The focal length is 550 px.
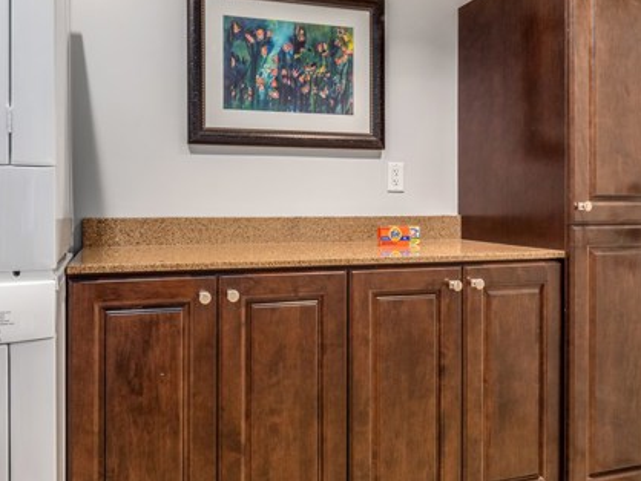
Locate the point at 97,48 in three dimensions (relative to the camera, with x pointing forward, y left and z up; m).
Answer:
(1.92, 0.81, 0.70)

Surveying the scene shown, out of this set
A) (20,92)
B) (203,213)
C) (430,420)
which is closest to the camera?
(20,92)

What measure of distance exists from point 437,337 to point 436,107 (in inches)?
43.0

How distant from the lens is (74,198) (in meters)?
1.91

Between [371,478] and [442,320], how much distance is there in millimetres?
511

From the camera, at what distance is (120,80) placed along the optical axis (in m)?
1.95

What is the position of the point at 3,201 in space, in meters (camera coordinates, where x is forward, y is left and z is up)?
(1.16, 0.69, 0.09)

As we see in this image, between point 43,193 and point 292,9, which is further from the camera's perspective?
point 292,9

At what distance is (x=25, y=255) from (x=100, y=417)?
0.49 metres

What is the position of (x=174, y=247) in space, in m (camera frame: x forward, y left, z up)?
(1.96, 0.53, -0.02)

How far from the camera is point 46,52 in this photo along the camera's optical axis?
118 cm

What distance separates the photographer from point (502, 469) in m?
1.85

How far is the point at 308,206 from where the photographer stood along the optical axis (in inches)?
87.4

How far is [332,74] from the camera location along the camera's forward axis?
2.20m

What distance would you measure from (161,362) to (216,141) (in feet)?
3.00

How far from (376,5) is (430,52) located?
1.02 ft

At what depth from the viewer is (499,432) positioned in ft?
6.04

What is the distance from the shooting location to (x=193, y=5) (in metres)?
1.98

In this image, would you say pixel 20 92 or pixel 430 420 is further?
pixel 430 420

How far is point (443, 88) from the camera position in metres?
2.40

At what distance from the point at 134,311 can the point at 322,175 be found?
105cm

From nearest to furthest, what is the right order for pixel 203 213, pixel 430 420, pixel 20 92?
pixel 20 92 < pixel 430 420 < pixel 203 213

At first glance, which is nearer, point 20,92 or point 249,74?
point 20,92
